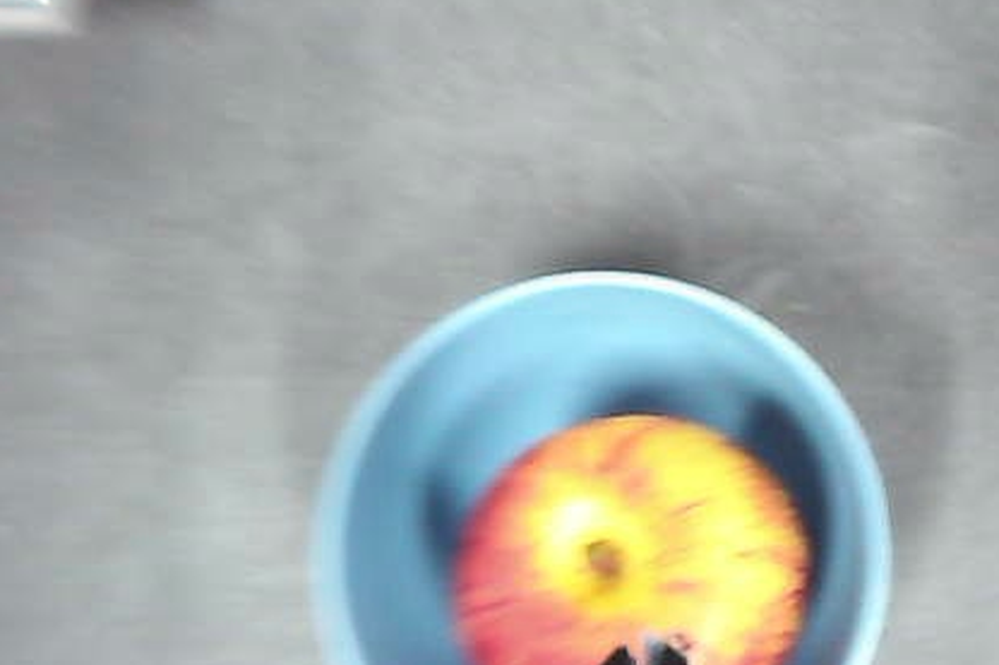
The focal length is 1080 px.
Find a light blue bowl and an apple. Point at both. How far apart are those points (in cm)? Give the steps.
Light blue bowl: pixel (546, 354), depth: about 26.8 cm
Apple: pixel (632, 529), depth: about 22.1 cm
Offset across the image: about 4.6 cm
Depth offset = 26.8 - 22.1 = 4.7 cm
Total distance = sqrt(offset across the image^2 + depth offset^2) = sqrt(4.6^2 + 4.7^2) = 6.6 cm
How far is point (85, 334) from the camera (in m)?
0.309
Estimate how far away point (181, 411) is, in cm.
30.5
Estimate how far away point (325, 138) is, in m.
0.301
